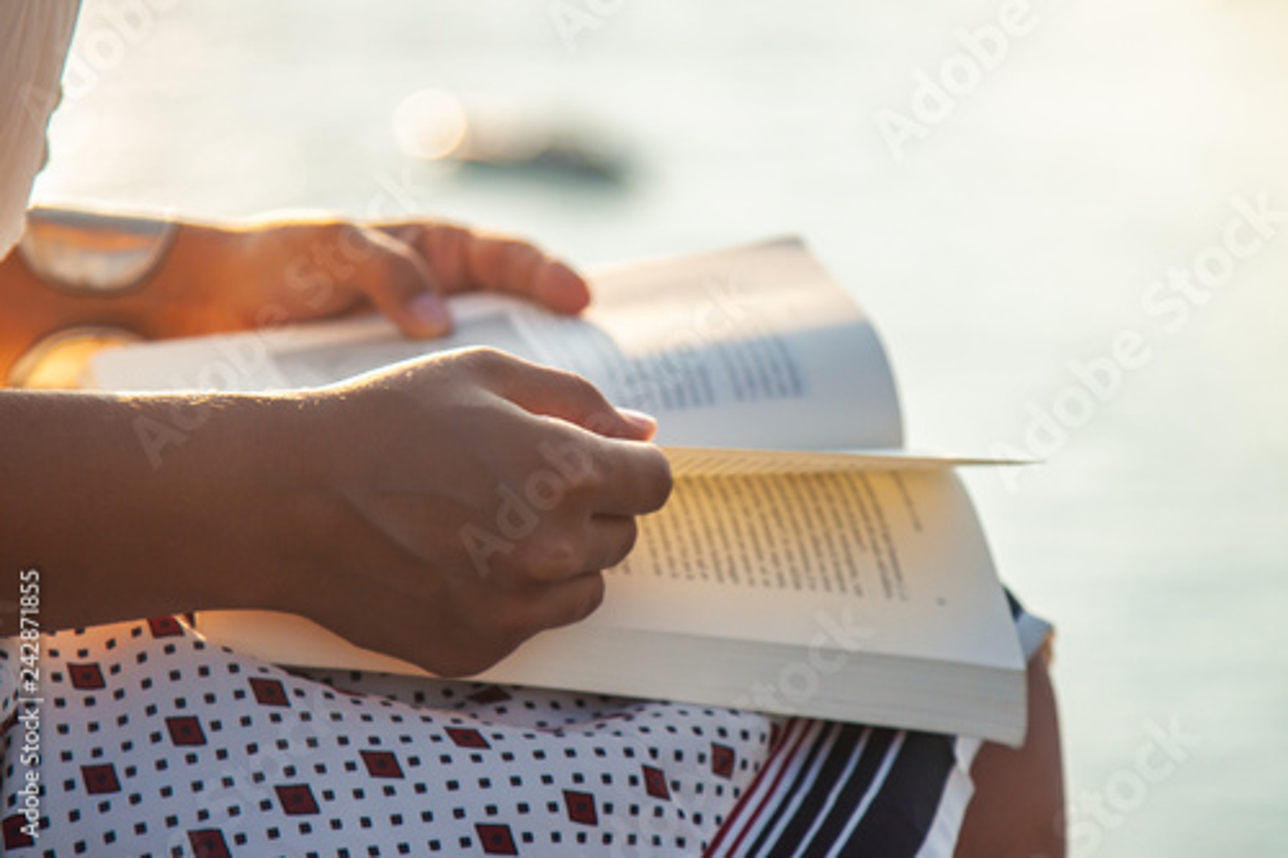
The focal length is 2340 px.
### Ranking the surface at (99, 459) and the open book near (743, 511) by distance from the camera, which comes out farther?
That's the open book near (743, 511).

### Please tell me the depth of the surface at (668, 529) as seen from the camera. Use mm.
570 mm, roughly.

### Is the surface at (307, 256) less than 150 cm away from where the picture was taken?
yes

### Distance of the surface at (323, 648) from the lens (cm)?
Roughly 52.1 cm from the viewpoint.

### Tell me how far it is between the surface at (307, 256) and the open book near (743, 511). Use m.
I'd say 0.160 m.

